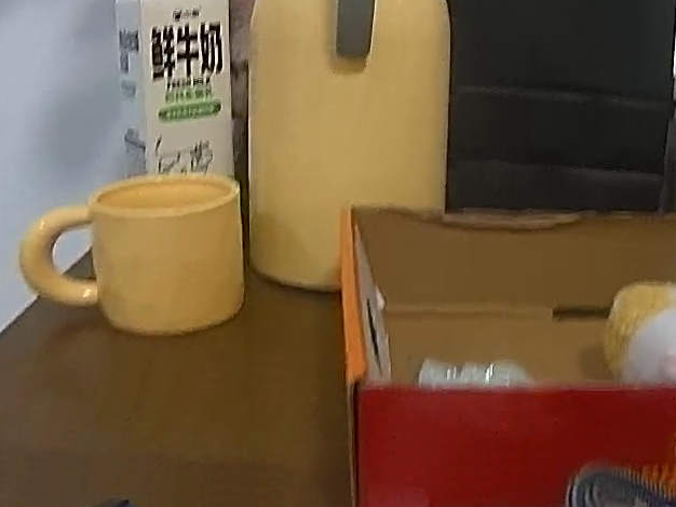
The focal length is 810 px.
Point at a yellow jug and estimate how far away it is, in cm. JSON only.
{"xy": [348, 35], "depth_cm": 45.8}
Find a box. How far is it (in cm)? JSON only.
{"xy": [456, 289], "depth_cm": 49.8}
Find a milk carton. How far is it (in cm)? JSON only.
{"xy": [174, 10], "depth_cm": 55.3}
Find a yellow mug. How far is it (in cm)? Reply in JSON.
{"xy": [167, 235], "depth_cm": 44.7}
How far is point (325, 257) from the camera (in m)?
0.526
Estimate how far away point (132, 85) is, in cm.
58.3
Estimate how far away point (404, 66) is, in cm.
49.4
